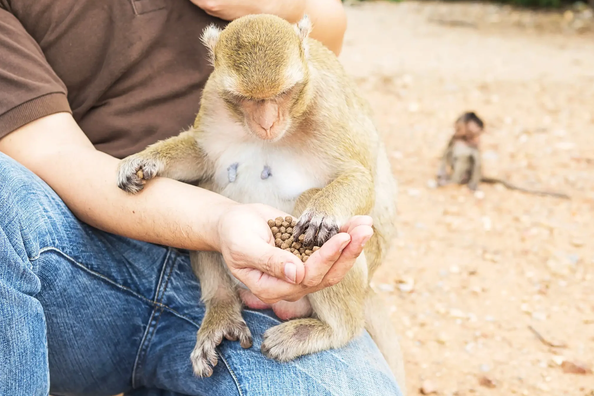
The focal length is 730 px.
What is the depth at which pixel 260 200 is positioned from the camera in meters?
2.18

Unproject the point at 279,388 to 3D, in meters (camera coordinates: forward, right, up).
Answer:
(1.90, -0.04, -0.49)

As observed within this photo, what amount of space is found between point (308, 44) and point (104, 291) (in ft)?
3.08

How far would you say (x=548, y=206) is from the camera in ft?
14.2

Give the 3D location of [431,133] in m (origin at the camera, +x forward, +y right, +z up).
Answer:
(5.61, 1.04, 0.50)

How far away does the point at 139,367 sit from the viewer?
7.12ft

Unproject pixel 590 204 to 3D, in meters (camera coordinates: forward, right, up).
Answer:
(4.31, 1.76, -0.04)

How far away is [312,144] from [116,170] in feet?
1.86

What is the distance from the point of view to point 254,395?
1.89 meters

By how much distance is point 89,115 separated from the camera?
7.23ft

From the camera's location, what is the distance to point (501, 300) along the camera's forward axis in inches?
132

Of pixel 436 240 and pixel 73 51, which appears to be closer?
pixel 73 51

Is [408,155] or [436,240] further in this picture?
[408,155]

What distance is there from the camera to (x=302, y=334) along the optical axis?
2.06 metres

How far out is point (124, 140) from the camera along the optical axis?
2.23 meters

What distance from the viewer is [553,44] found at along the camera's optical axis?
8.27 m

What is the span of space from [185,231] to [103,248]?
0.27 meters

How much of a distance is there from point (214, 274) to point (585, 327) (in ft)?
5.90

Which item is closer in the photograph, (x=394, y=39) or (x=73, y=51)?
(x=73, y=51)

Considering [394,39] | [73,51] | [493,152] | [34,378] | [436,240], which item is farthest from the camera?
[394,39]

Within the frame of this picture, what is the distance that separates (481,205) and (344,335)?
253 centimetres

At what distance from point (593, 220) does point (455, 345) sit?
1.55 metres

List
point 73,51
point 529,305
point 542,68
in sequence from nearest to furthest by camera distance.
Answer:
point 73,51, point 529,305, point 542,68
